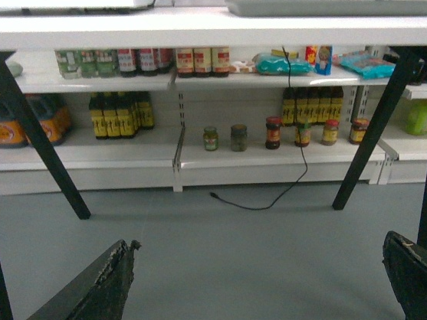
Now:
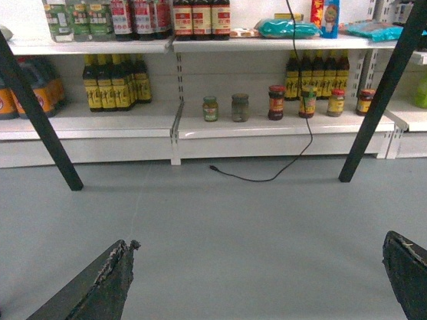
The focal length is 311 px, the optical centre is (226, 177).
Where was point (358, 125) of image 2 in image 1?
[351, 155]
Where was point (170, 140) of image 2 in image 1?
[172, 169]
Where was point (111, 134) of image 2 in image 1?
[116, 164]
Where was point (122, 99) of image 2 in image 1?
[126, 127]
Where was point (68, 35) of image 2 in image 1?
[76, 72]
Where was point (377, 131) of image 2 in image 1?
[370, 160]
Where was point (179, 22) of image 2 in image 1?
[181, 61]
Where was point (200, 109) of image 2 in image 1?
[201, 137]
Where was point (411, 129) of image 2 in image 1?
[401, 158]
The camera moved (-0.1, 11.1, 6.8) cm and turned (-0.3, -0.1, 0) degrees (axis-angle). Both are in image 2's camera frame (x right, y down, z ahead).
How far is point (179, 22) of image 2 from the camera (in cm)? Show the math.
Same point in image 1: (181, 61)
Lens distortion: small
Without the rotation = (181, 61) rotated by (0.3, 0.1, 0) degrees = (181, 59)
Parallax in y = 59 - 22 = 37 px
Pixels from centre = 59 - 177 = -118 px
Depth = (focal length * move down - pixels from centre * move ahead) / parallax = (311 * 11.1 - (-118) * 6.8) / 37 = (3452.1 - (-802.4)) / 37 = 4254.5 / 37 = 115.0 cm
